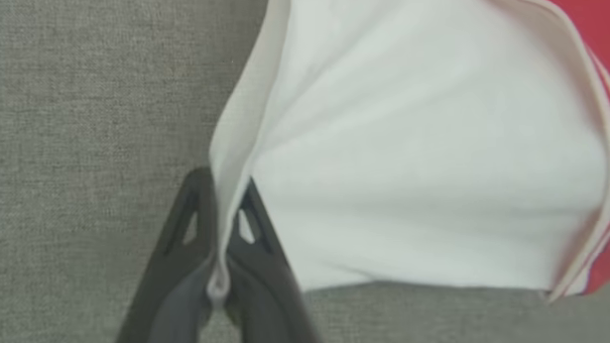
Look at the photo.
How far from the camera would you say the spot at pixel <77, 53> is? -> ~0.162 m
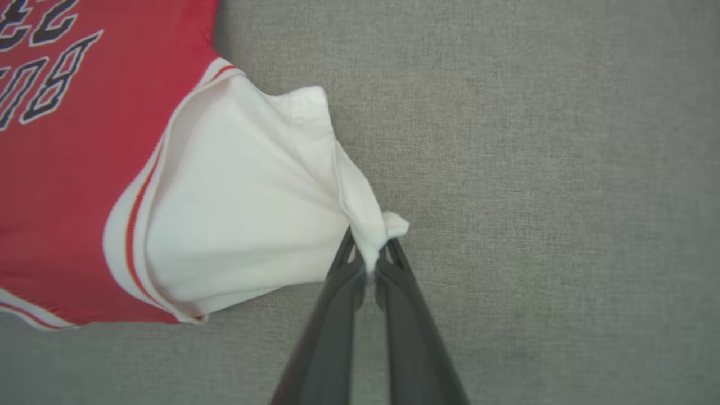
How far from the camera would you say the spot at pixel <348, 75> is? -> ~0.170 m
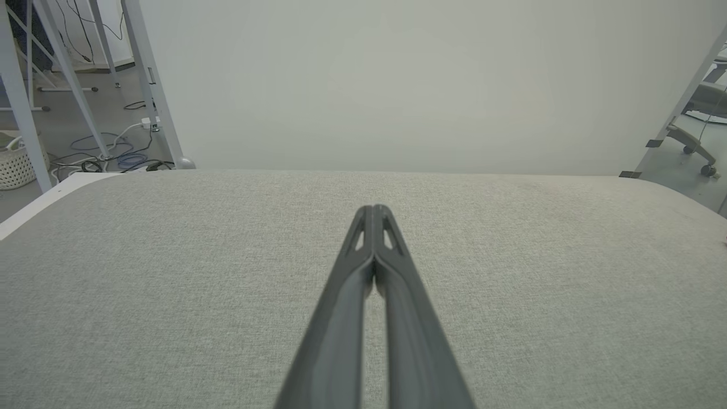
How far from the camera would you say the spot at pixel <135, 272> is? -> ~0.257 m
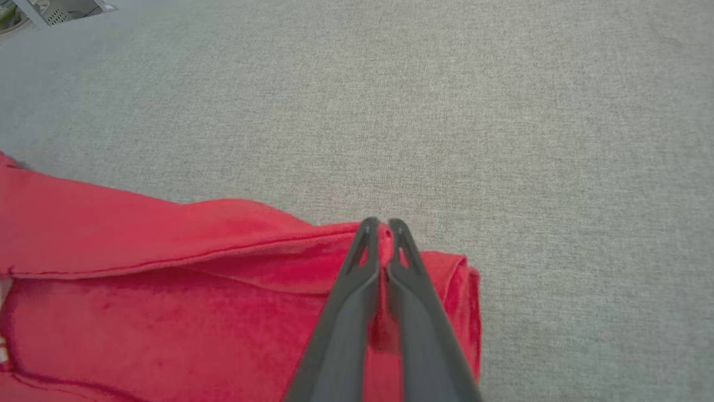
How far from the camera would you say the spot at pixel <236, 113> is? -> ~0.237 m
